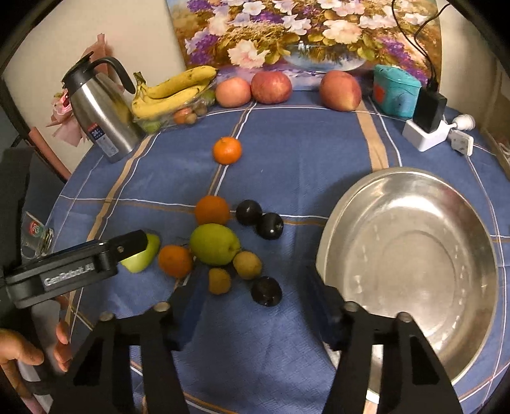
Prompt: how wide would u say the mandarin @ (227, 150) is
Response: Around 1.6 in

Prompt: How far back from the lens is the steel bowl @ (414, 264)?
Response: Around 5.6 in

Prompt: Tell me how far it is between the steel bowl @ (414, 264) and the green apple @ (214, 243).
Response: Around 7.7 in

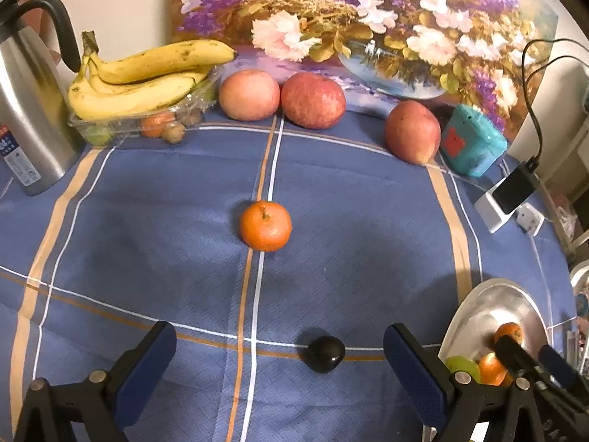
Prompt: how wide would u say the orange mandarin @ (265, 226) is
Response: Around 1.5 in

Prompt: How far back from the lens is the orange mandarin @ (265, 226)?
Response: Around 7.0 in

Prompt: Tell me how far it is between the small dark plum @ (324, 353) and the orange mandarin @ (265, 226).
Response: Around 3.8 in

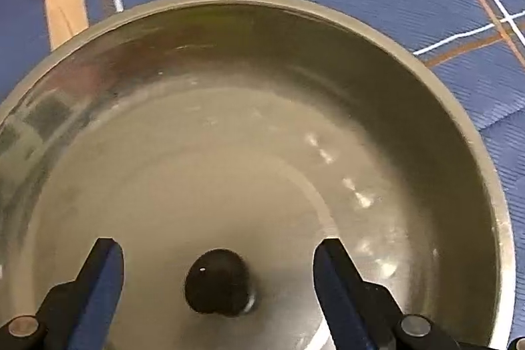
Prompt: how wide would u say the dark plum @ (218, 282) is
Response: Around 1.0 in

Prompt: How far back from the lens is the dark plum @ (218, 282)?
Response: Around 5.5 in

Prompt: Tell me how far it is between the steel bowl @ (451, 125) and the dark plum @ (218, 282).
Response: Around 4.0 in

